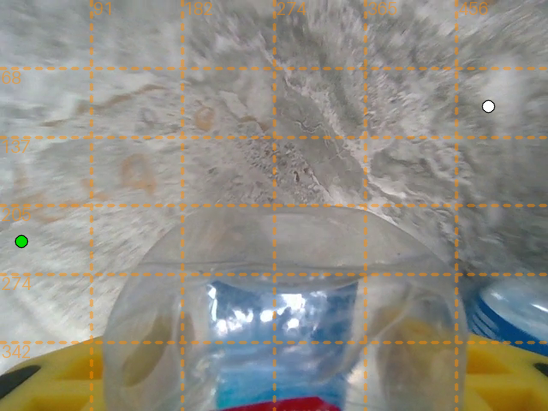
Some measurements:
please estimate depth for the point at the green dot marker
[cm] The point at the green dot marker sits about 13.6 cm away.
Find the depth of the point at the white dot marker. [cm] Depth: 12.3 cm.
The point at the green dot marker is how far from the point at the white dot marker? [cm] 19.1 cm
